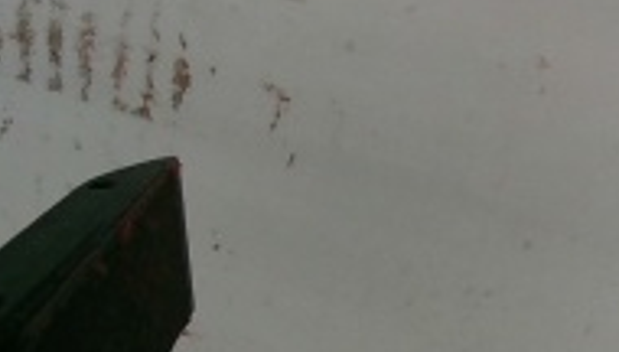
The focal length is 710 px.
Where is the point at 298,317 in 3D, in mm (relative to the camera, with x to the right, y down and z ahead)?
(-3, 50, 256)

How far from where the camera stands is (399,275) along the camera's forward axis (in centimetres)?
24.1

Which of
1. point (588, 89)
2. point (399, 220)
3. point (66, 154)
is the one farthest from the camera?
point (66, 154)

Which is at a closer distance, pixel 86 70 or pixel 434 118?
pixel 434 118

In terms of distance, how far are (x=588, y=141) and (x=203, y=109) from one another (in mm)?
127

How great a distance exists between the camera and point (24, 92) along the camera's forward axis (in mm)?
263

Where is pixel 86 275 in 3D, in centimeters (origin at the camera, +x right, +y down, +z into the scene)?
(-2.2, 1.0, 7.5)

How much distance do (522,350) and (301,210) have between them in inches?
3.53

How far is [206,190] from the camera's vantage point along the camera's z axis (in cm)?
25.3

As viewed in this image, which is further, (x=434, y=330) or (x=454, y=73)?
(x=434, y=330)

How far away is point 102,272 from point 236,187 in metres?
0.17

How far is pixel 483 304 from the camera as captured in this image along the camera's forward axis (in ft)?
0.77

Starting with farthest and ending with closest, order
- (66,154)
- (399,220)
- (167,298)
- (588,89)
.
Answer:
(66,154) > (399,220) > (588,89) > (167,298)

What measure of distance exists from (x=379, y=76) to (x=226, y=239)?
0.262 ft

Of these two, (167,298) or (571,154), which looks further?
(571,154)

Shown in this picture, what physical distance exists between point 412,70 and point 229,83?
0.06 m

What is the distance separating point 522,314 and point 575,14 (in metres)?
0.10

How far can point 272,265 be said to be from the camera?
25.3 centimetres

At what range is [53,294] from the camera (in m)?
0.07

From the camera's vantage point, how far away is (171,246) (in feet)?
0.31

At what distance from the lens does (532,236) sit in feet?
0.74

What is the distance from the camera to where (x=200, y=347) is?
27.0cm

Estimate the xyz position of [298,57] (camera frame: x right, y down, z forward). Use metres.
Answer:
(-0.003, -0.039, 0.232)
